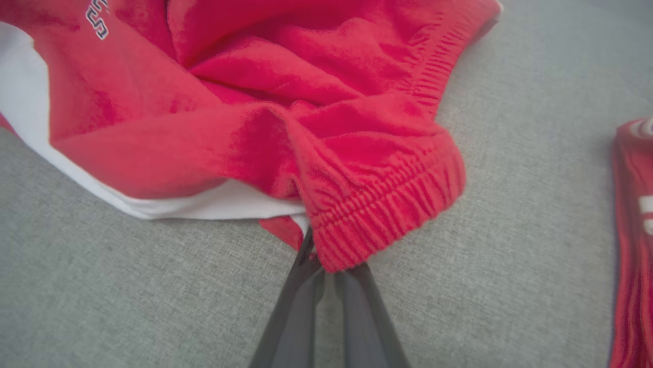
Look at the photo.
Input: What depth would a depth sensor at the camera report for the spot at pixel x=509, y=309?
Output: 0.092 meters
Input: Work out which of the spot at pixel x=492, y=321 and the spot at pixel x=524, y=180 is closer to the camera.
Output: the spot at pixel x=492, y=321
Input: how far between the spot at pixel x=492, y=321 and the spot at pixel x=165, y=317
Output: 0.120 meters
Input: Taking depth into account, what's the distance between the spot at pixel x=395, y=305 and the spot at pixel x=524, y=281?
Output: 0.052 meters
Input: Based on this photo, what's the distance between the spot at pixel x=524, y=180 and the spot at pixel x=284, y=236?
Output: 0.112 meters
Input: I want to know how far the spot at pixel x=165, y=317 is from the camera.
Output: 0.091 meters
